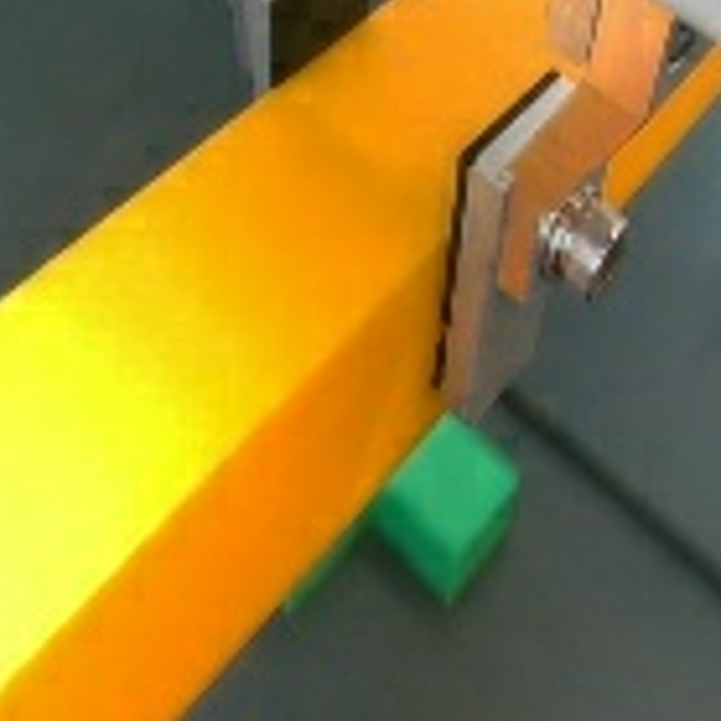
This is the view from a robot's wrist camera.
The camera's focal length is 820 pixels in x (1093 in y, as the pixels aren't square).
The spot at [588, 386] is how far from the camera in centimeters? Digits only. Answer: 40.9
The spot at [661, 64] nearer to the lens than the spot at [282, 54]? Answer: Yep.
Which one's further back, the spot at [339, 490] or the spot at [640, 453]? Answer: spot at [640, 453]
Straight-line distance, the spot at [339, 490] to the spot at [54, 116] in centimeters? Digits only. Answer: 32.6
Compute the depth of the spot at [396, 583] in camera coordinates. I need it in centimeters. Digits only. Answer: 37.5
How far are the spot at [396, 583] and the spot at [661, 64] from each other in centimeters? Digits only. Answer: 28.8
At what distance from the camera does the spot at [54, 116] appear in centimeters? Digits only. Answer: 40.9
